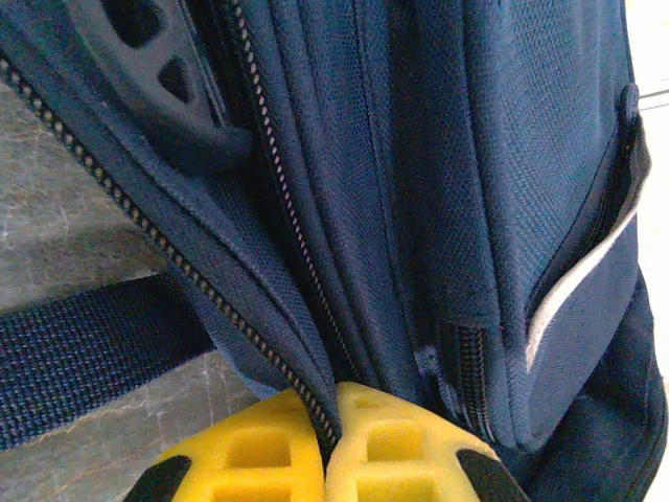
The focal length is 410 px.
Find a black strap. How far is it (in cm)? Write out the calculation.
Location: (83, 355)
Opposite edges: (62, 298), (108, 402)
Apparent span = √((108 − 62)² + (402 − 298)²) = 114 px
Physical span ≈ 2.7 cm
Distance = focal length × physical span / apparent span = 410 × 2.7 / 114 = 9.7 cm
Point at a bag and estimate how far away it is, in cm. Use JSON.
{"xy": [419, 209], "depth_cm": 8.9}
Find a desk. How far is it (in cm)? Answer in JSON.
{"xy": [63, 230], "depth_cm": 9.3}
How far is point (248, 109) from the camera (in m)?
0.068
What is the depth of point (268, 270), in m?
0.075
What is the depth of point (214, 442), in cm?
6.7
